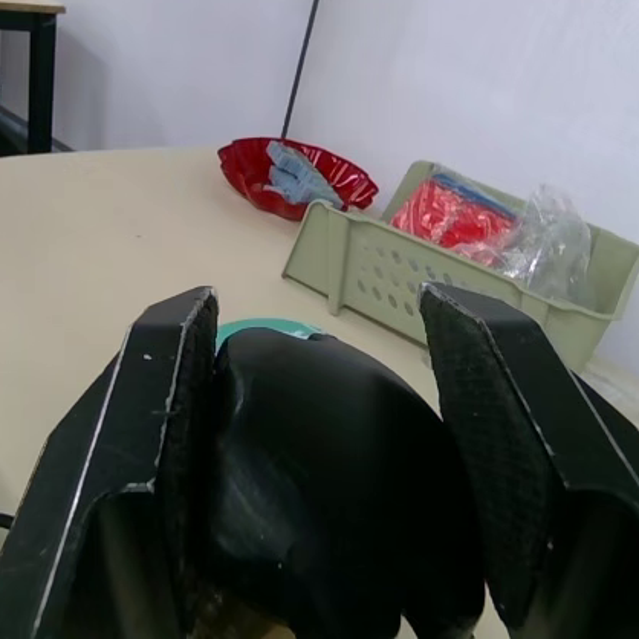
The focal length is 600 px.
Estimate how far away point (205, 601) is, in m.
0.067
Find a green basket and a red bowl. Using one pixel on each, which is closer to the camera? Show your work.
Green basket: at (370, 268), depth: about 58.5 cm
Red bowl: at (245, 161), depth: about 86.5 cm
Depths: 58.5 < 86.5
Answer: green basket
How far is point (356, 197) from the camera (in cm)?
83.9
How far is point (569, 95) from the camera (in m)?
0.731
